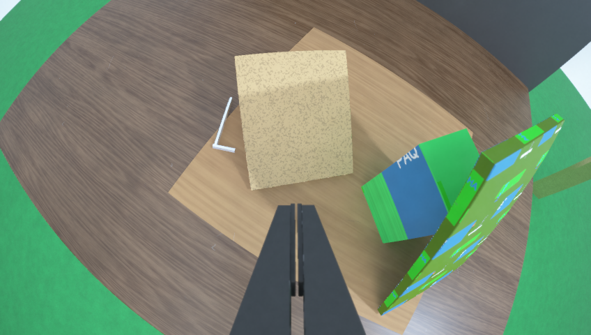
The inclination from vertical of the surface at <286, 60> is 56 degrees.
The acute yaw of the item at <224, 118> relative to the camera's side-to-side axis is 80 degrees.
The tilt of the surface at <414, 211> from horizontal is 90 degrees.
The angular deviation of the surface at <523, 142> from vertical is 61 degrees.
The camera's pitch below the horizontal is 69 degrees.
